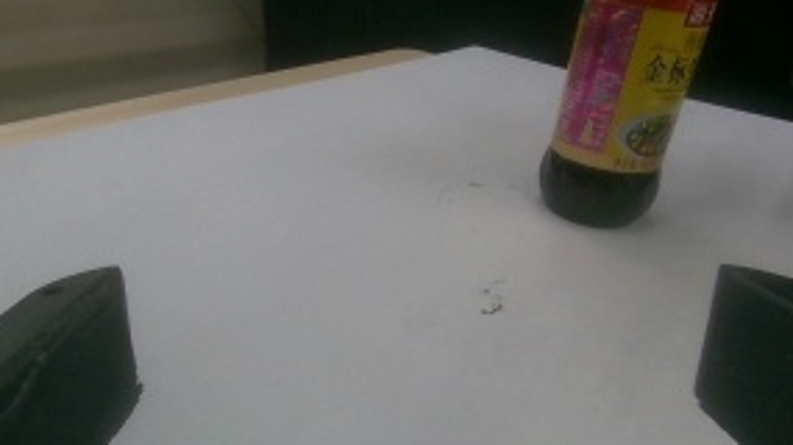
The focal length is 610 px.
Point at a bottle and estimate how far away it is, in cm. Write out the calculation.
Pixel: (624, 95)
Opposite edges: (572, 52), (691, 79)
Apparent size = sqrt((691 - 572)^2 + (79 - 52)^2) = 122 px
Actual size: about 5.9 cm
Depth = focal length * actual size / apparent size = 610 * 5.9 / 122 = 29.5 cm
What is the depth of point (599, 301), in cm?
27.6
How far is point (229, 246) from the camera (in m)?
0.299
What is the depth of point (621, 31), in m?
0.289
